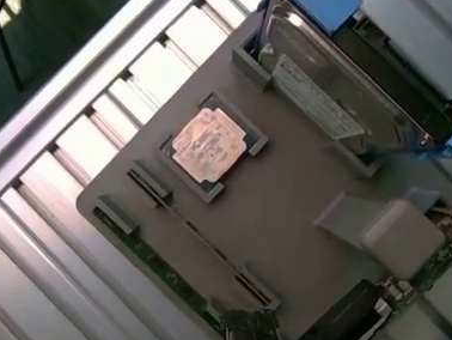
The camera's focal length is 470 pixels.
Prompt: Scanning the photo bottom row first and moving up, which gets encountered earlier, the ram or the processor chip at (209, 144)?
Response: the ram

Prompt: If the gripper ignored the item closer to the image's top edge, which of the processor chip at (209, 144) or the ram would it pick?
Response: the ram

